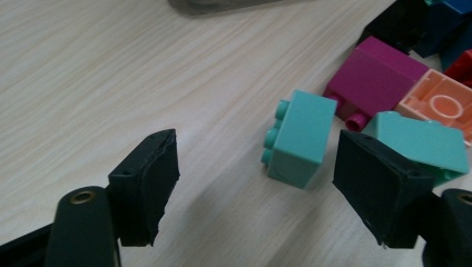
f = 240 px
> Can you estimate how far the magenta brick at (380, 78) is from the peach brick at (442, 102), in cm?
Just about 3.2 centimetres.
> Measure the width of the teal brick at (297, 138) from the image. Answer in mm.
Approximately 24 millimetres.
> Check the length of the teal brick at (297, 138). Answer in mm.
43 millimetres.
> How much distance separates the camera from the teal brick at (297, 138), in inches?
3.9 inches or so.
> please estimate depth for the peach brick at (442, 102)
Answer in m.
Depth: 0.115 metres.
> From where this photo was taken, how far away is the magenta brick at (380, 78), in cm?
It's roughly 11.5 centimetres from the lens.
